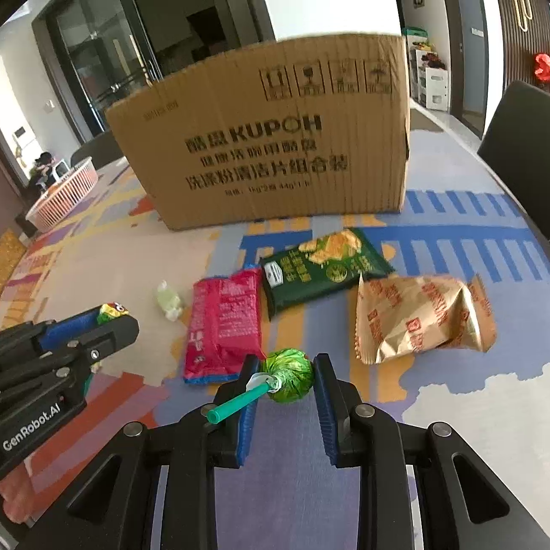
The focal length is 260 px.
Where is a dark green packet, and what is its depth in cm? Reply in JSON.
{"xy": [328, 264], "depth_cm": 17.1}
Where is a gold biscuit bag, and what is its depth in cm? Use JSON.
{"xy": [403, 316], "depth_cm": 11.2}
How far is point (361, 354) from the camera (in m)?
0.116
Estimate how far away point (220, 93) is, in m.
0.129
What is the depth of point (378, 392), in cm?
12.6
